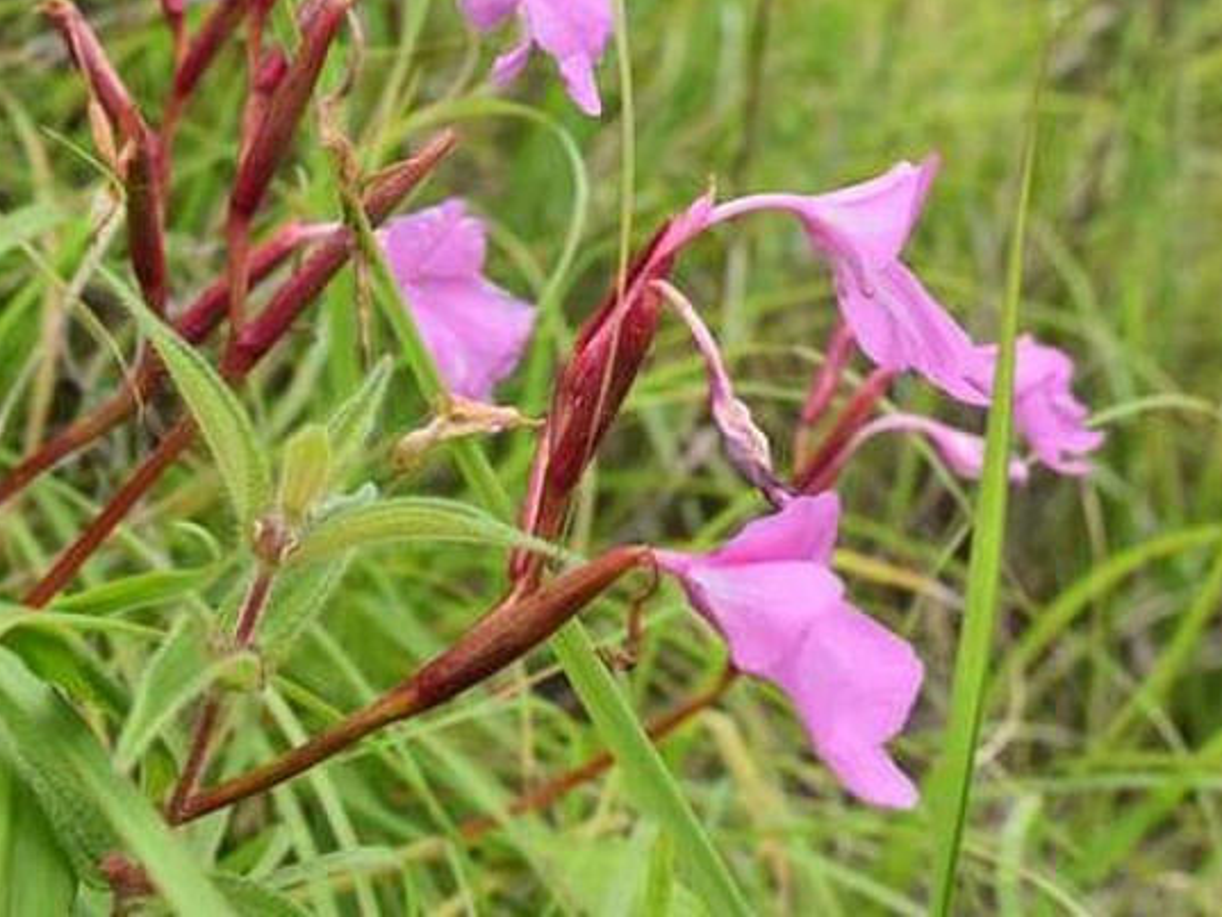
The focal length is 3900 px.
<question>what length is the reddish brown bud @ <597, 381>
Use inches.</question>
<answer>I'd guess 1.8 inches.</answer>
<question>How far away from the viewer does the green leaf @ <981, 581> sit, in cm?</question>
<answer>43.9 centimeters or so.</answer>
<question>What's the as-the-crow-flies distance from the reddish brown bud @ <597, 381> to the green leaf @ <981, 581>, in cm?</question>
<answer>Around 5.4 centimeters.</answer>
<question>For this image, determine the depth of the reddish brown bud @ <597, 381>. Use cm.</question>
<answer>Looks like 41.6 centimeters.</answer>
